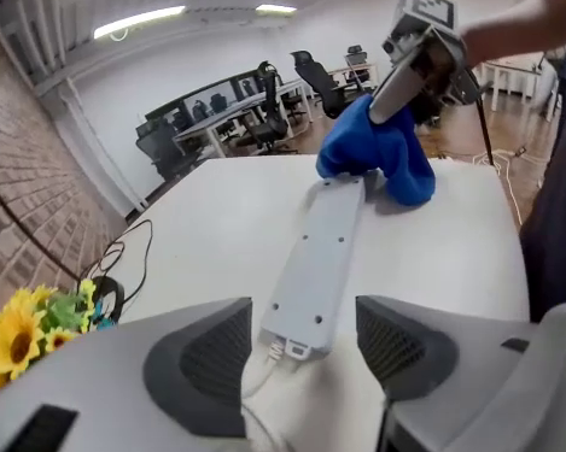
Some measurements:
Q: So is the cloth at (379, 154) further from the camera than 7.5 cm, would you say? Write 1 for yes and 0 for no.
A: 1
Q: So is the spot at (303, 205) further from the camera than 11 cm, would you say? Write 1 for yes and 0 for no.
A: 1
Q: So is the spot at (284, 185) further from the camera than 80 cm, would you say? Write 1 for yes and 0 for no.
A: 0
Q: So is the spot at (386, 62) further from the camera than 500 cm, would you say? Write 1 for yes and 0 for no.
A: 0
